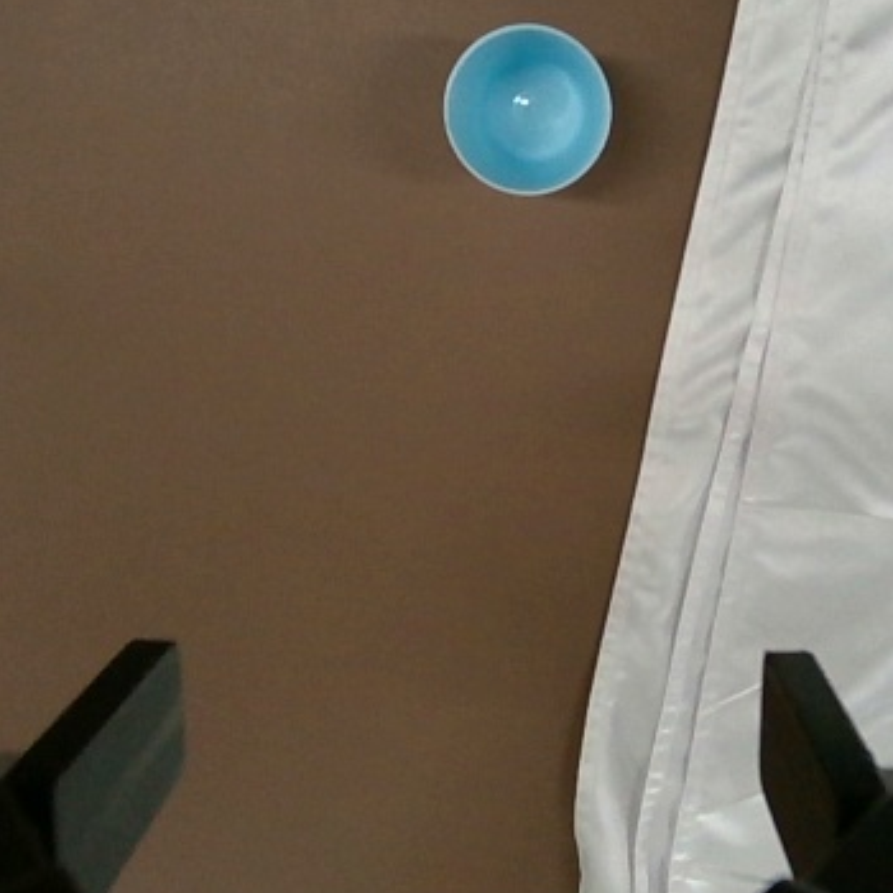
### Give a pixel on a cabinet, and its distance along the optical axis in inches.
I can't see the cabinet here.

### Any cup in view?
Yes

